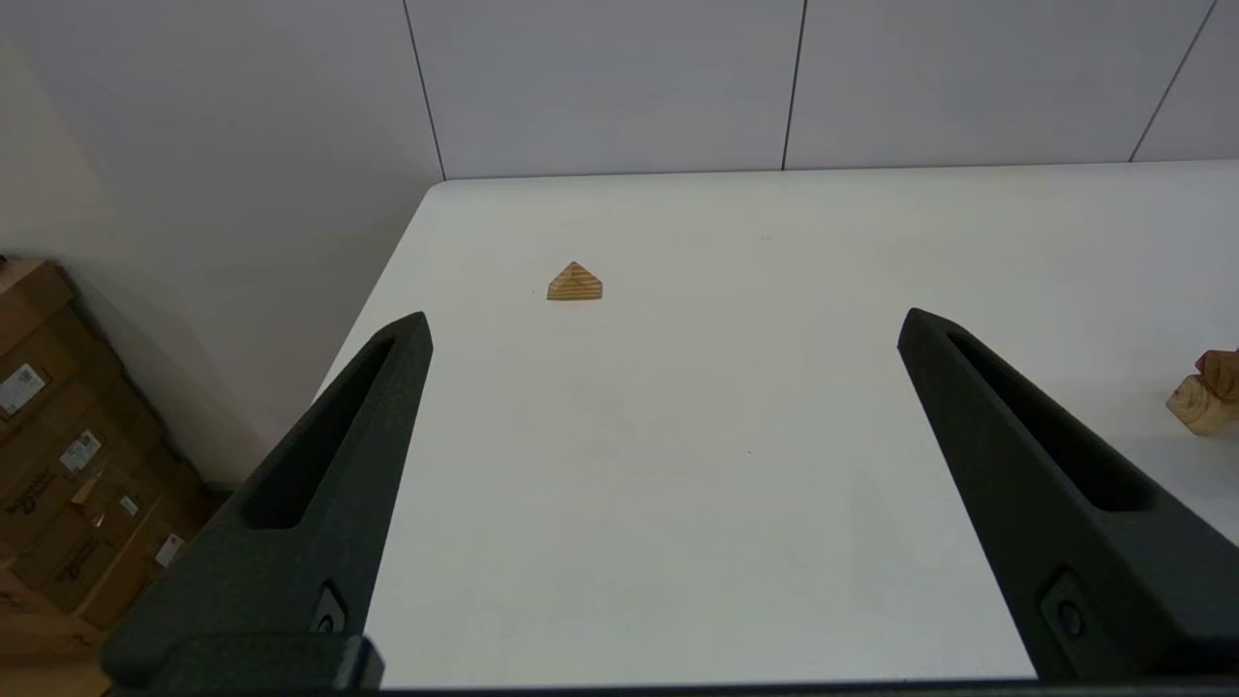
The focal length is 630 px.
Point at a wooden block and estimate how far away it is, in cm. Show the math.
Pixel: (574, 287)
Endpoints: (552, 281), (600, 281)
Size in the image = 600 - 552 = 48 px
True size ≈ 4.3 cm
Distance from the camera = focal length × true size / size in the image = 630 × 4.3 / 48 = 56.4 cm
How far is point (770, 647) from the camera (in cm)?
31.6
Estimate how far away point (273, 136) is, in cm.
70.3
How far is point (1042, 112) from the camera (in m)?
0.686
